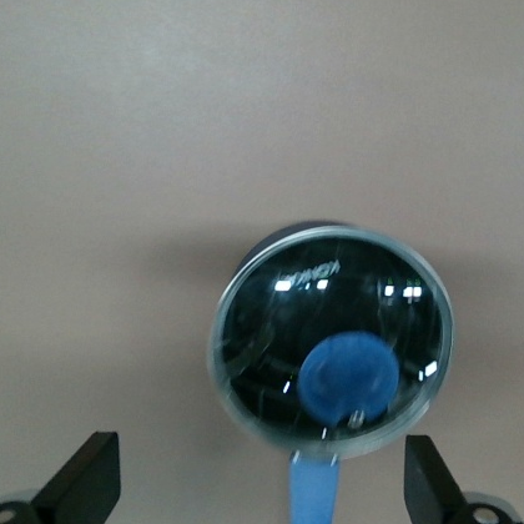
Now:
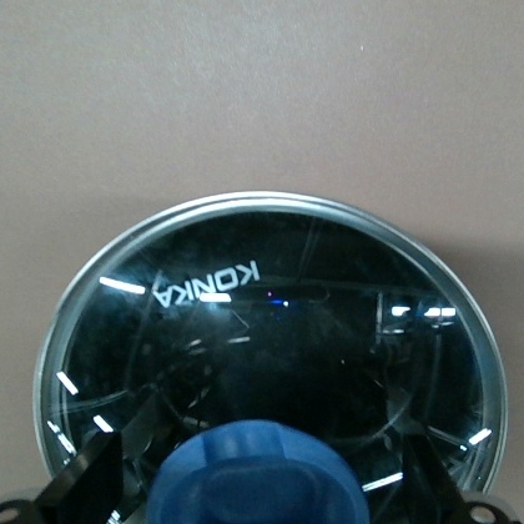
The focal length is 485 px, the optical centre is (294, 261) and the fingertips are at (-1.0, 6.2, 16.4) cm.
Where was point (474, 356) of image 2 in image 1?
[438, 311]
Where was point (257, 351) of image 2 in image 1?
[335, 309]
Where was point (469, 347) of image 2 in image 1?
[436, 306]
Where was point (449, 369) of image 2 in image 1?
[424, 320]
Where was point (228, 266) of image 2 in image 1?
[322, 263]
